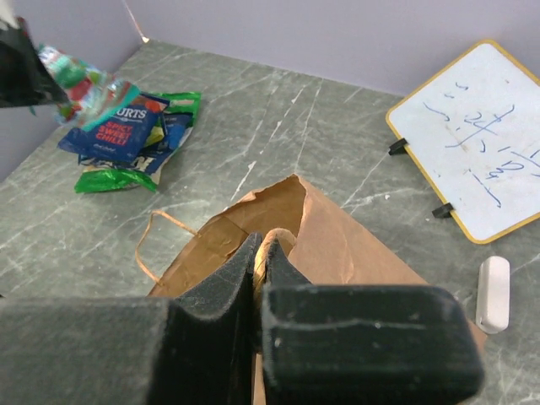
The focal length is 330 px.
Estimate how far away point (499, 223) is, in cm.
48.7
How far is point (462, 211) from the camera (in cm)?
52.0
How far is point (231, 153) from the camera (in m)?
0.681
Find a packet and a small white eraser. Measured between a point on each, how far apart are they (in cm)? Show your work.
Packet: at (96, 93), depth ≈ 51.2 cm
Small white eraser: at (494, 280), depth ≈ 45.7 cm
Difference across the image ≈ 64.6 cm
Depth difference = 51.2 − 45.7 = 5.5 cm
Total distance = √(difference across the image² + depth difference²) = √(64.6² + 5.5²) = 64.8 cm
